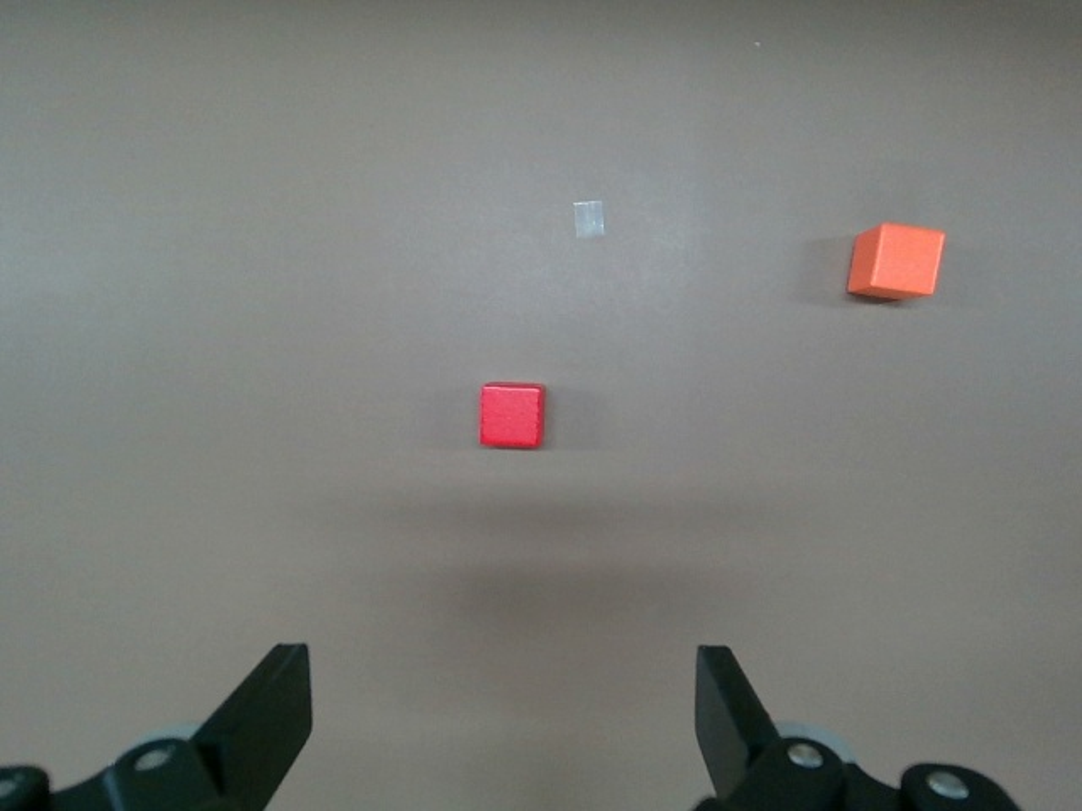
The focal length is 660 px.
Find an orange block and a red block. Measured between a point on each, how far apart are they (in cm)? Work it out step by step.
Orange block: at (896, 257), depth ≈ 49.9 cm
Red block: at (513, 406), depth ≈ 52.6 cm
Gap in the image plane ≈ 31.7 cm
Depth gap = 52.6 − 49.9 = 2.7 cm
Distance = √(gap in the image plane² + depth gap²) = √(31.7² + 2.7²) = 31.8 cm
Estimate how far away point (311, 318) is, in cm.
57.3
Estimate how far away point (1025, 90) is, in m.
0.526
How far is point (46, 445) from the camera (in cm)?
59.5
